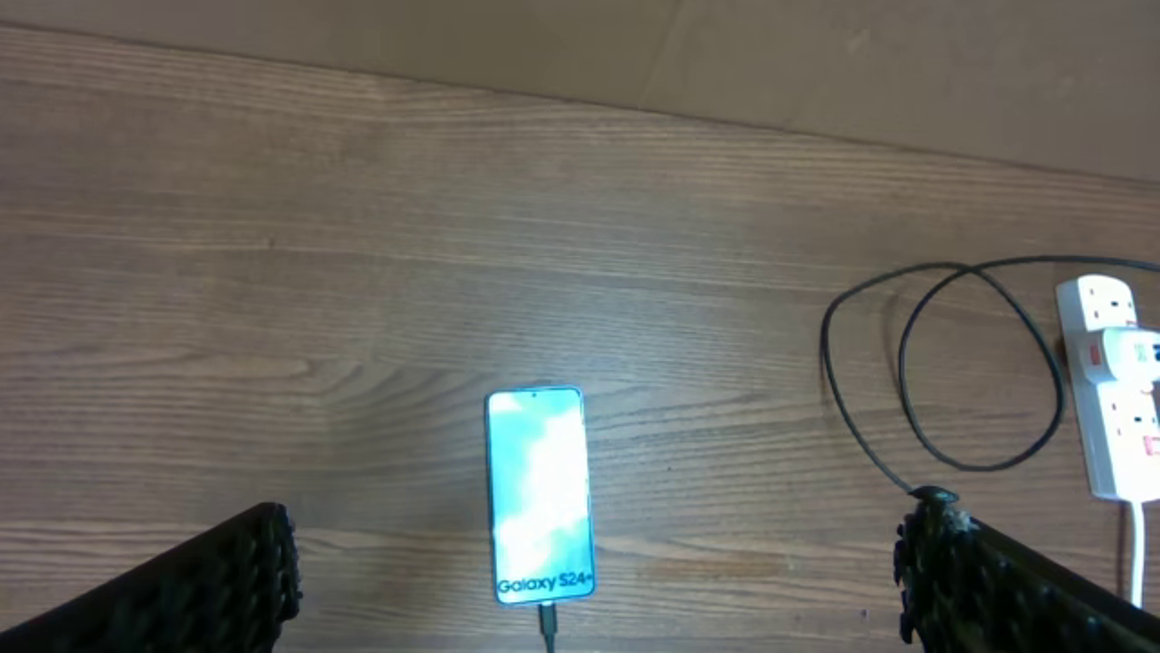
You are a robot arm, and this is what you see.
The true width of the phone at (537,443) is 7.5 centimeters.
